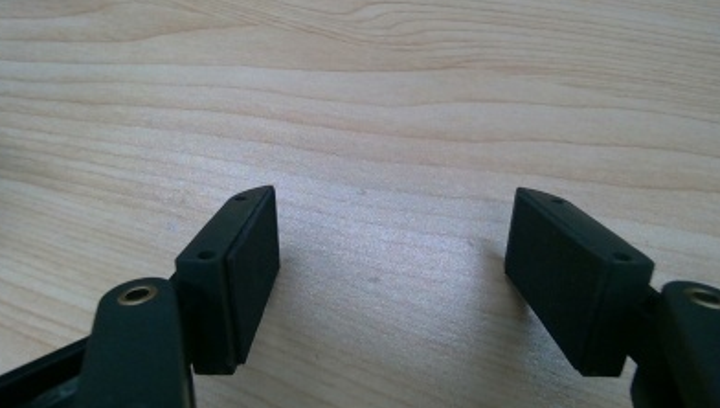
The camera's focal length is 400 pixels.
what is distance of the spot at (x=623, y=294) to the camera
Report lengths in cm. 6.4 centimetres.
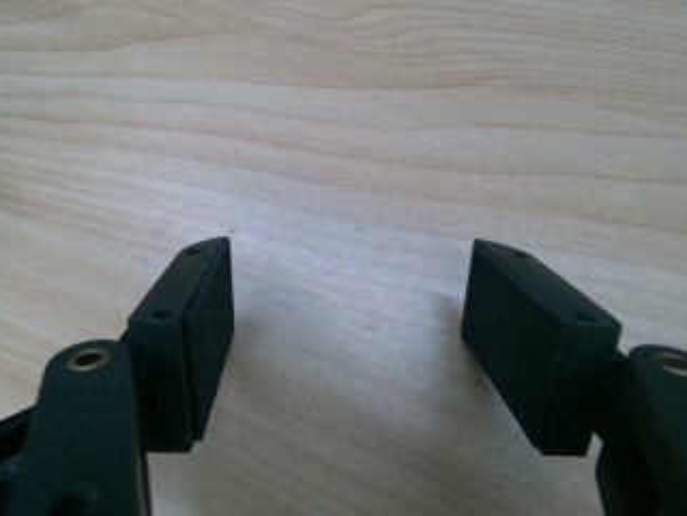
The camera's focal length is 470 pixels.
what is distance of the spot at (x=627, y=207) to the camera
Report lengths in cm. 12.7 centimetres.
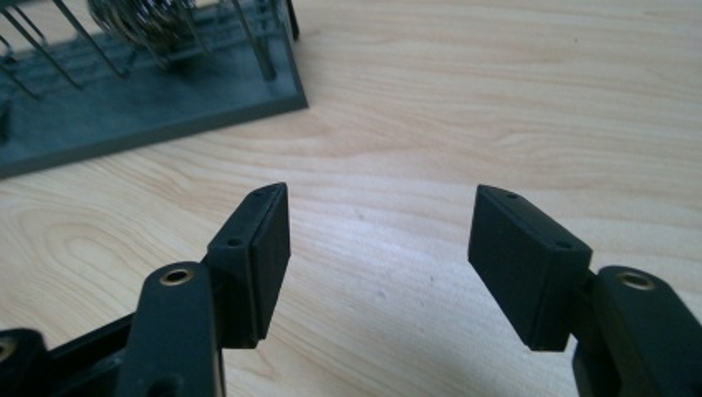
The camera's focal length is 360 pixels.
what is distance of the spot at (x=237, y=172) to the camera
Report lengths in cm. 21.3 centimetres.
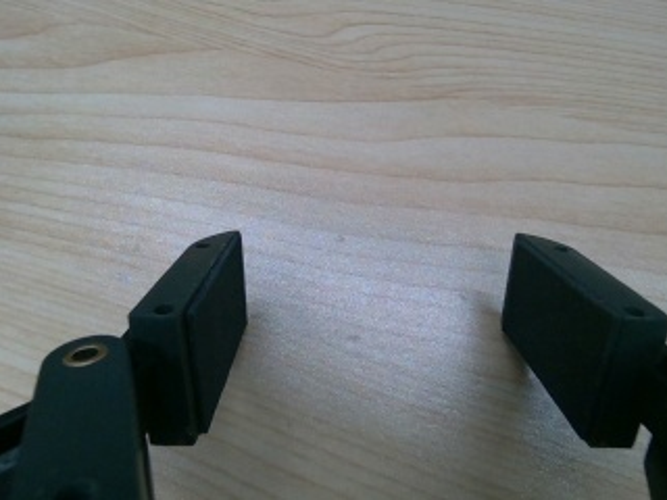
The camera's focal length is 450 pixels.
what is distance of the spot at (x=299, y=215) to the camera
Report lengths in cm. 12.1 centimetres.
